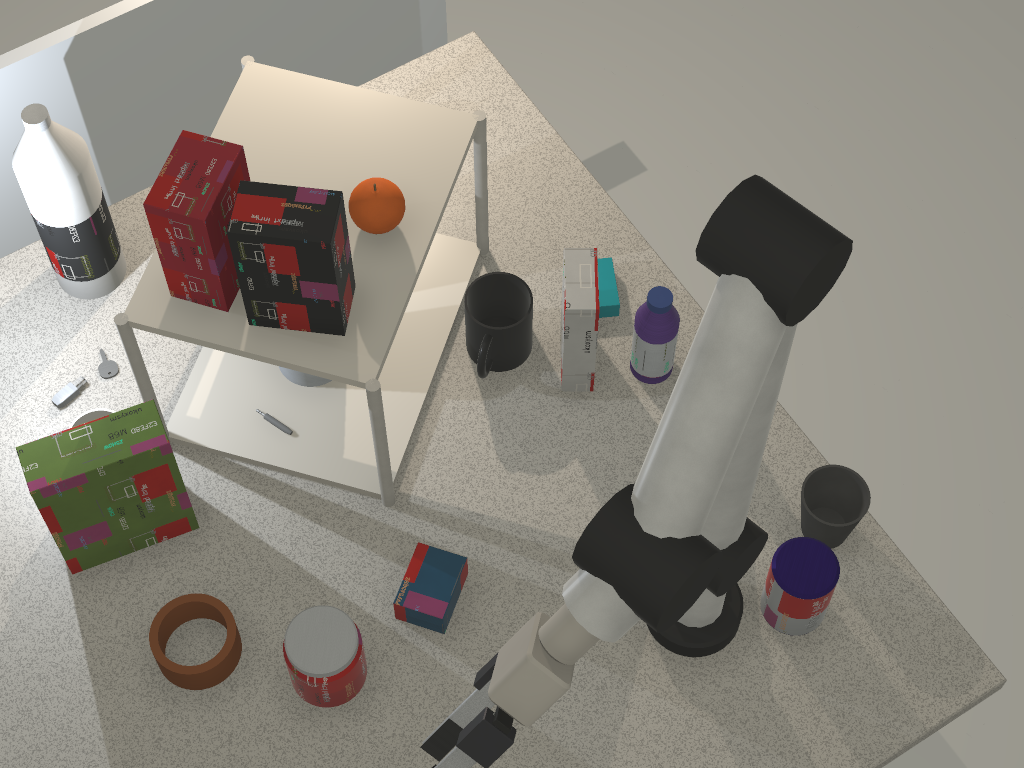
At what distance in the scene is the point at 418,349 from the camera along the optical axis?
7.115 feet

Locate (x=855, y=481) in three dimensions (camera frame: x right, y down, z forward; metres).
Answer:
(0.390, 0.111, 2.007)

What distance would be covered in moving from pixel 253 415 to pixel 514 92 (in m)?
0.597

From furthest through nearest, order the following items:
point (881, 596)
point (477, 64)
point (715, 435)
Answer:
point (477, 64) > point (881, 596) > point (715, 435)

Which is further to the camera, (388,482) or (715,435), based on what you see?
(388,482)

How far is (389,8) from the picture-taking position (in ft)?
8.076

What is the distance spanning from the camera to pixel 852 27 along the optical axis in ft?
10.653

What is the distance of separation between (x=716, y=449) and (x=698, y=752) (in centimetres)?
64.0

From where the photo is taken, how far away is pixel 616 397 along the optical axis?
214.8 centimetres

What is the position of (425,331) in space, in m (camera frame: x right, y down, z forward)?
(-0.107, -0.065, 2.182)

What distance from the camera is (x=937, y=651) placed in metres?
1.982

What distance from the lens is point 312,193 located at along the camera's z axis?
1758mm

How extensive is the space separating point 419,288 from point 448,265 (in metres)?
0.050

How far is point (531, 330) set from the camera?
7.022 feet

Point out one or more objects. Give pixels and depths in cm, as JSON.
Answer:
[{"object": "mug", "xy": [498, 309], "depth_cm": 219.1}]

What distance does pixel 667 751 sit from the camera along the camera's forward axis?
6.310ft

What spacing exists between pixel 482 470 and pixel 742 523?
42.9 centimetres

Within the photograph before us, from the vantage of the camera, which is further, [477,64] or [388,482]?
[477,64]
